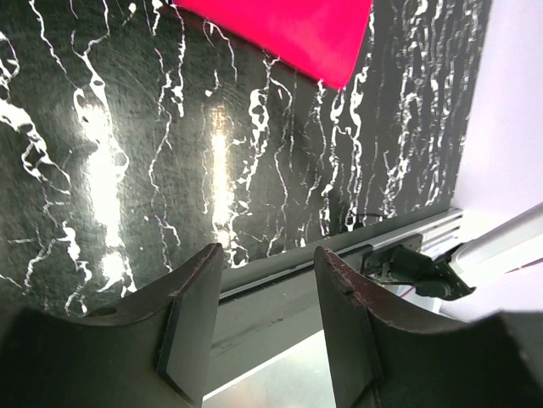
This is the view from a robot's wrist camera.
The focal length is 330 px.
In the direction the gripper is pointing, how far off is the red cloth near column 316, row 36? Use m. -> 0.294
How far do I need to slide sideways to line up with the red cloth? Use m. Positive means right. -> 0.047
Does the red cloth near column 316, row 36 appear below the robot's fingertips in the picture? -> no
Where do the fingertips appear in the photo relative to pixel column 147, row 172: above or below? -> below
